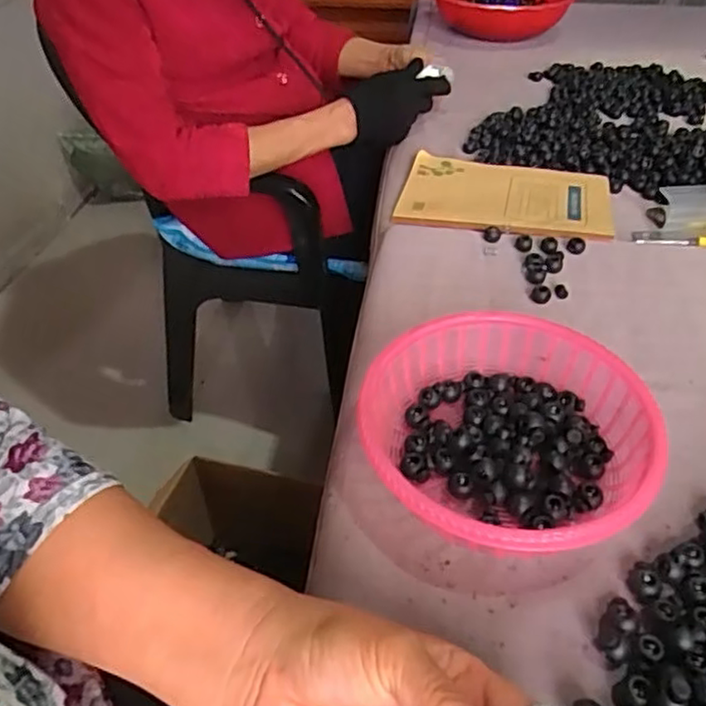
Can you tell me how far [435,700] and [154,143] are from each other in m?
0.62

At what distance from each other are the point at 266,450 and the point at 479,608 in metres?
0.84

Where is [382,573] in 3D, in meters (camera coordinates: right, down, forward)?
(0.017, 0.120, 0.370)

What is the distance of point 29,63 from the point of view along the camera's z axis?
4.914 ft

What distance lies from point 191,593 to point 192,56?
68.9 centimetres

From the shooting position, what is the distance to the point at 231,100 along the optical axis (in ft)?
2.73

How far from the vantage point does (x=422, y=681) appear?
0.25 m

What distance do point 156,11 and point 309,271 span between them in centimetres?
37.6

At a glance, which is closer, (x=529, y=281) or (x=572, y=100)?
(x=529, y=281)

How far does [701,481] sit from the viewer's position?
0.41m

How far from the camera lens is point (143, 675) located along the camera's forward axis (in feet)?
1.01

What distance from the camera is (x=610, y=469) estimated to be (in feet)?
1.35

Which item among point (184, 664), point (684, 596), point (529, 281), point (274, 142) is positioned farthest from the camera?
point (274, 142)

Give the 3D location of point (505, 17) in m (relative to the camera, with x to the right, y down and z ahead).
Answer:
(0.250, -0.547, 1.048)

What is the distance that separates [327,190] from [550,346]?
51.7 cm

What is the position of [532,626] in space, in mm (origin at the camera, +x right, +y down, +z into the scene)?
(91, 138, 344)

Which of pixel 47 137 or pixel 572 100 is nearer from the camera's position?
pixel 572 100

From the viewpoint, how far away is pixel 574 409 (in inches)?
17.15

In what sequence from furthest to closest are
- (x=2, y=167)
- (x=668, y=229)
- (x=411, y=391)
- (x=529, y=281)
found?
(x=2, y=167)
(x=668, y=229)
(x=529, y=281)
(x=411, y=391)

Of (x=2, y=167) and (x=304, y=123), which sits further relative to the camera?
(x=2, y=167)

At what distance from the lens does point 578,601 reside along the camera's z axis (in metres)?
0.35

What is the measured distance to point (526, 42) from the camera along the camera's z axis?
42.82 inches

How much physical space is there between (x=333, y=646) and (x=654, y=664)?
0.16 metres
